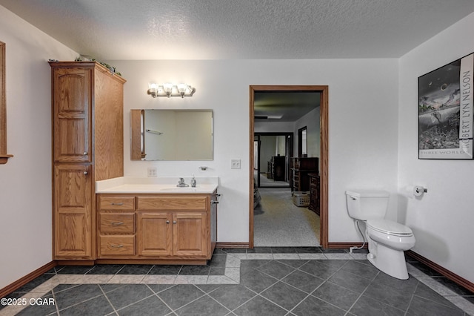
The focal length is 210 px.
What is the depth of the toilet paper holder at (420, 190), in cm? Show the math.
Edge pixels: (413, 190), (427, 190)
Real size ≈ 15.6 cm
Size in the image = 427 − 413 = 14 px
Distance = focal length × real size ÷ size in the image = 210 × 15.6 ÷ 14 = 234.0 cm
